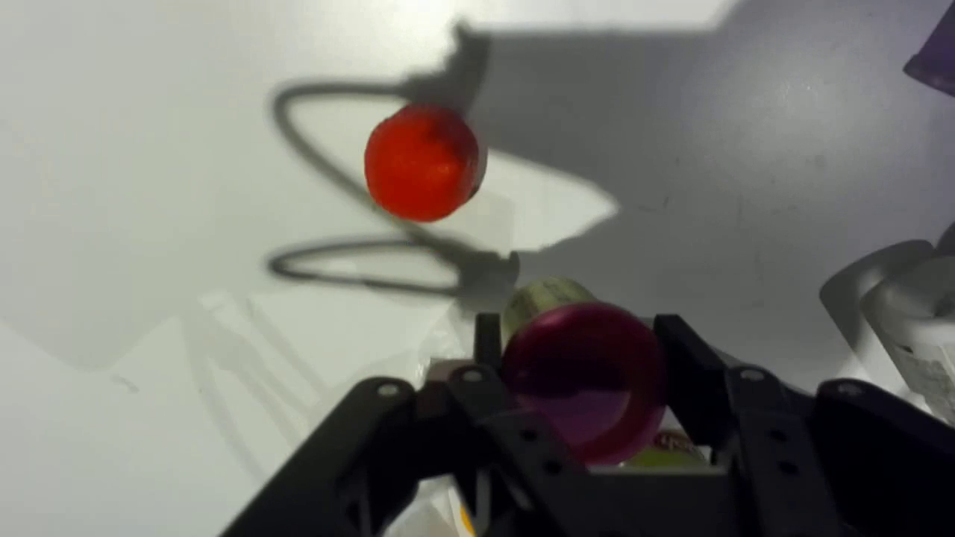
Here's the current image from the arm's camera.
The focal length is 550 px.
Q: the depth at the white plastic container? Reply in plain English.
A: Roughly 222 millimeters from the viewpoint.
